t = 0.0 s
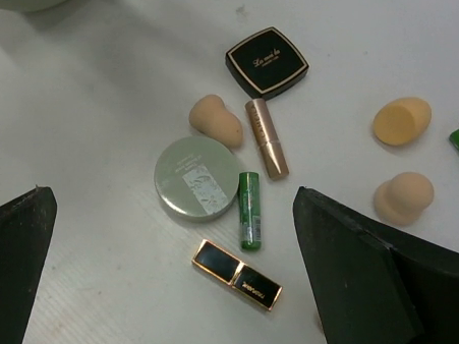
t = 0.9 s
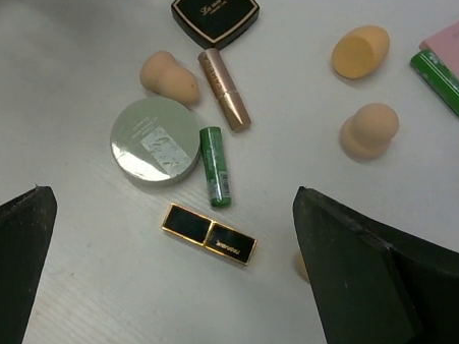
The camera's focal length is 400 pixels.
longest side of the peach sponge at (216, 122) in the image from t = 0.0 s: 2in.
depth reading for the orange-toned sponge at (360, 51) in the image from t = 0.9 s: 13in.
